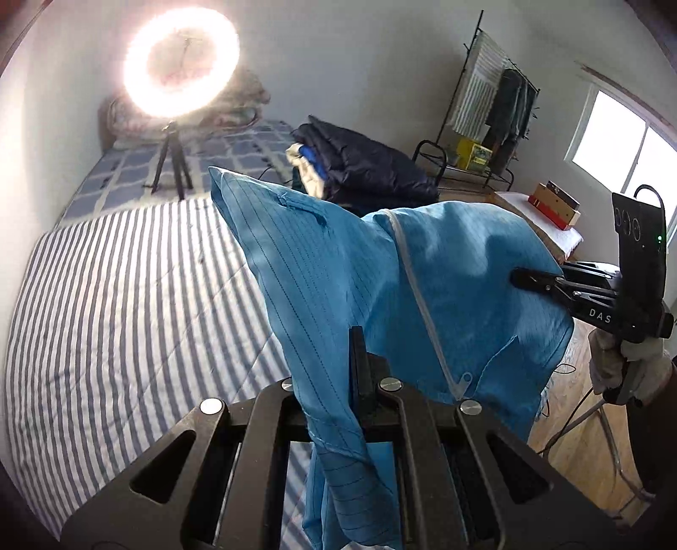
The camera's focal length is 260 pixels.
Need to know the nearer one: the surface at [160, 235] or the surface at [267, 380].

The surface at [267, 380] is nearer the lens.

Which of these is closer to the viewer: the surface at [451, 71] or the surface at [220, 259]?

The surface at [220, 259].

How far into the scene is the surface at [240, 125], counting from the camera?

Roughly 101.1 cm from the viewpoint.

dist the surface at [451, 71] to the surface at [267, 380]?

Looks like 243.4 cm.

